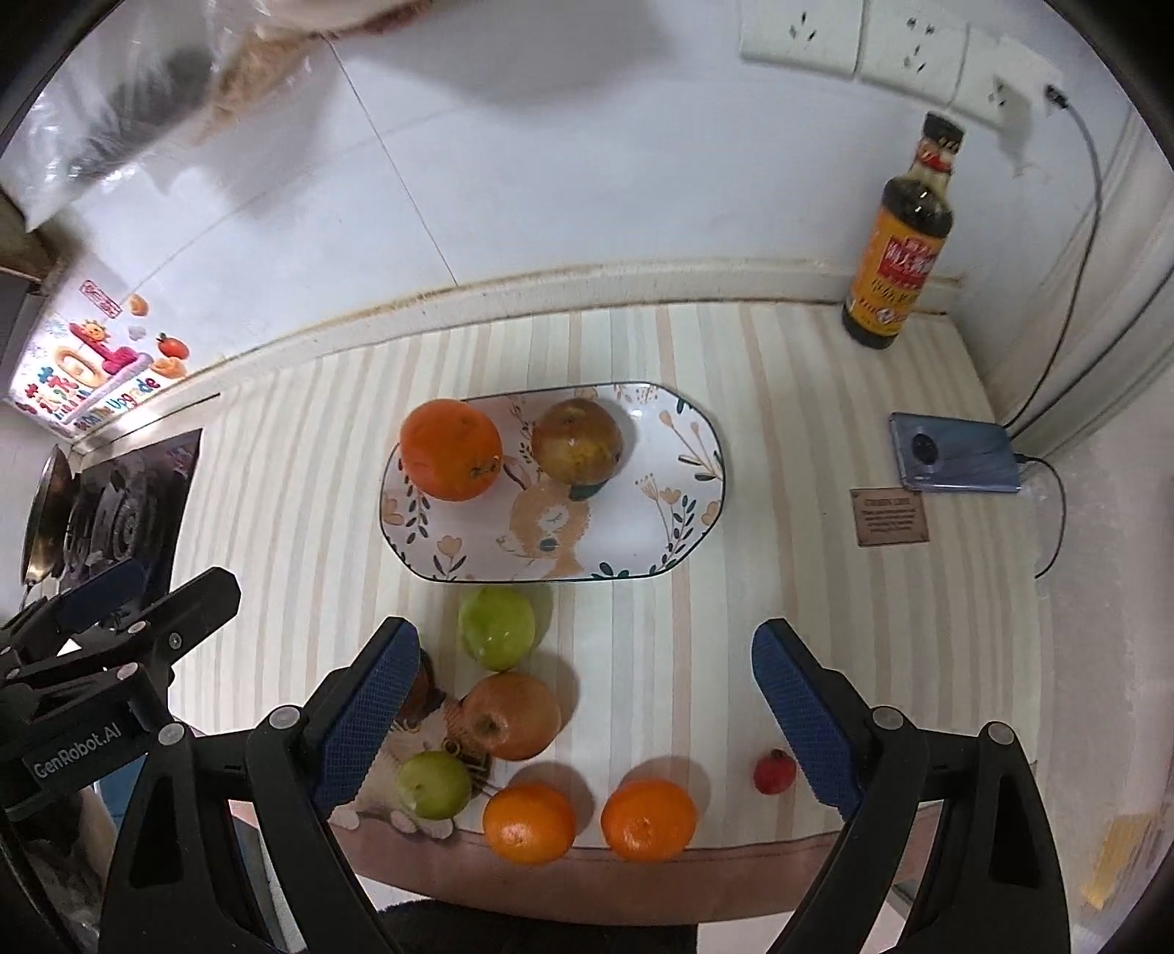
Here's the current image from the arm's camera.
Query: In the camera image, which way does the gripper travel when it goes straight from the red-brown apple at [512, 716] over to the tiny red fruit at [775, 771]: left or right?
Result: right
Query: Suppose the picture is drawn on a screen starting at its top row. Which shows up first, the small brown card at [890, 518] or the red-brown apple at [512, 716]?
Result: the small brown card
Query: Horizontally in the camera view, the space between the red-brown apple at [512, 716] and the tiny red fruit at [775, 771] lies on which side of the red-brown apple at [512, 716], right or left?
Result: right
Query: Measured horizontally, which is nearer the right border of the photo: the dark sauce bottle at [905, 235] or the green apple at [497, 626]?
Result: the dark sauce bottle
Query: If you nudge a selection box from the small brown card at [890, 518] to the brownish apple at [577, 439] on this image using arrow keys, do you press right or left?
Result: left
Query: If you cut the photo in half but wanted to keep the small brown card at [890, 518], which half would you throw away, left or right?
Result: left
